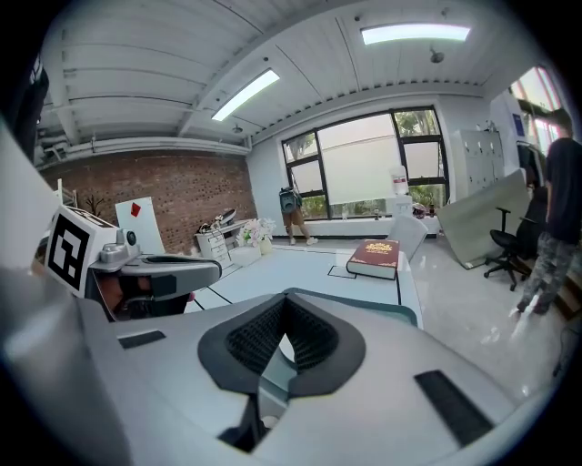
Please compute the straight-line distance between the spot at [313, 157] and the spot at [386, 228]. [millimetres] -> 2246 millimetres
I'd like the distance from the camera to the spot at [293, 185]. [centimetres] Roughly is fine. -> 351 centimetres
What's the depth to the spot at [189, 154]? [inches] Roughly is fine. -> 95 inches
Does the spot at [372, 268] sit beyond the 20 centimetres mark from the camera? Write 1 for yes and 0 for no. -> 1
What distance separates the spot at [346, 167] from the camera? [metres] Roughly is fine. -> 2.71 metres
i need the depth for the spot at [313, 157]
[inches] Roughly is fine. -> 119 inches
